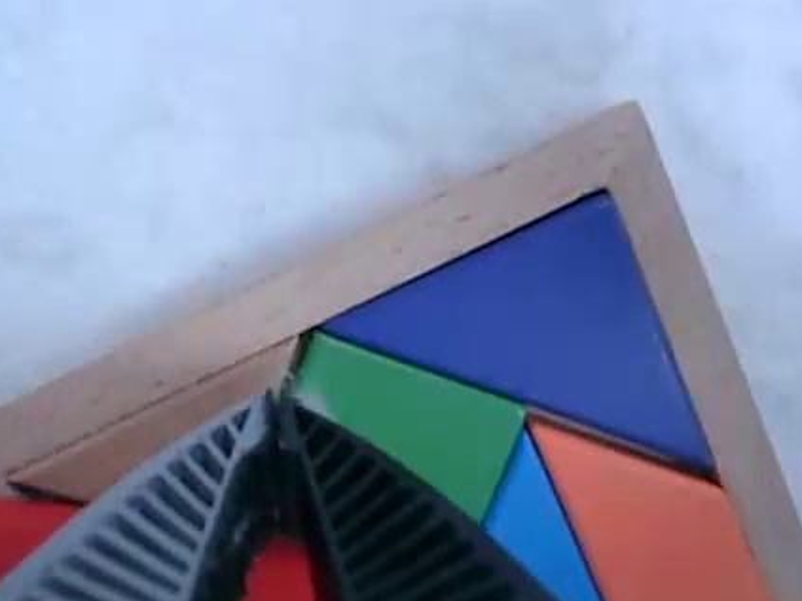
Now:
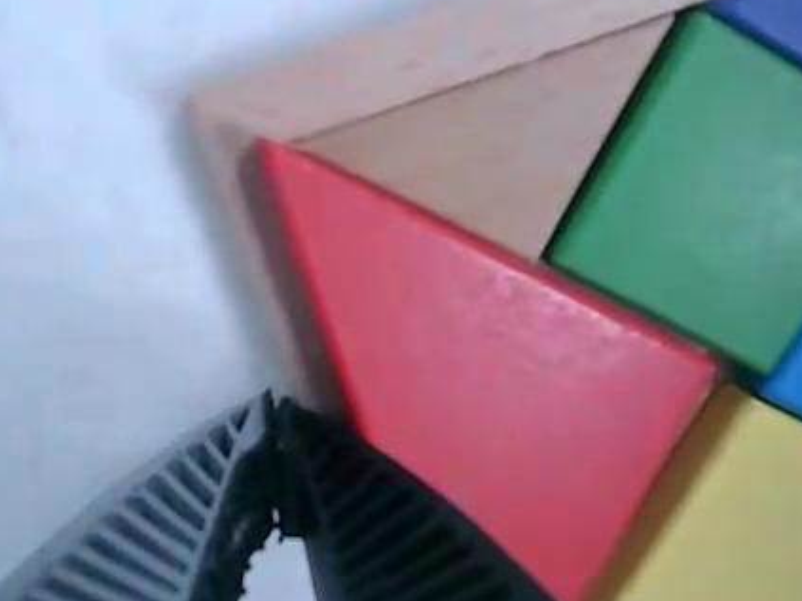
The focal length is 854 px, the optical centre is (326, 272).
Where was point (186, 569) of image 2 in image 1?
on the gripper
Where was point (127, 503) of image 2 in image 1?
on the gripper
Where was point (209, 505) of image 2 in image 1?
on the gripper
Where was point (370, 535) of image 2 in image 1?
on the gripper
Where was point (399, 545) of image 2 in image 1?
on the gripper
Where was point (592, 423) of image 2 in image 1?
out of view
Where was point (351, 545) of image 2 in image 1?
on the gripper
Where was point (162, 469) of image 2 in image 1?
on the gripper
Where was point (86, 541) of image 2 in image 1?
on the gripper
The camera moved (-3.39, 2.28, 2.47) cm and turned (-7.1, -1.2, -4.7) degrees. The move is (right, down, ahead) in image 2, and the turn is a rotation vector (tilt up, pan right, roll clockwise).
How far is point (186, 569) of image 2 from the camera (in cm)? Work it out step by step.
Match in image 1: it moves with the camera, so can't triangulate
Depth by eye ≈ 9.3 cm
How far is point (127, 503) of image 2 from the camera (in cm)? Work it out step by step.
Match in image 1: it moves with the camera, so can't triangulate
Depth by eye ≈ 10.2 cm
